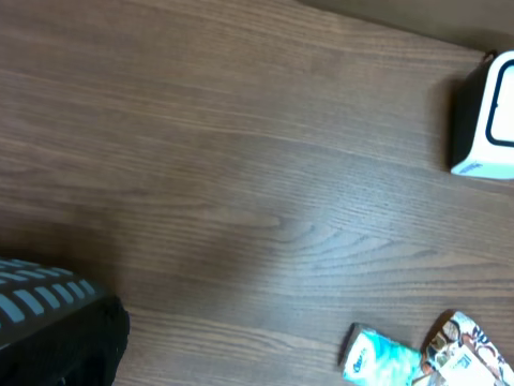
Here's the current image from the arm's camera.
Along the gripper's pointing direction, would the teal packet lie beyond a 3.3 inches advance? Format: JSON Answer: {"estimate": true}
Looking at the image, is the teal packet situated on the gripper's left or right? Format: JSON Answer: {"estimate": "right"}
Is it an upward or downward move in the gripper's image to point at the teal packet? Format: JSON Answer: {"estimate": "down"}
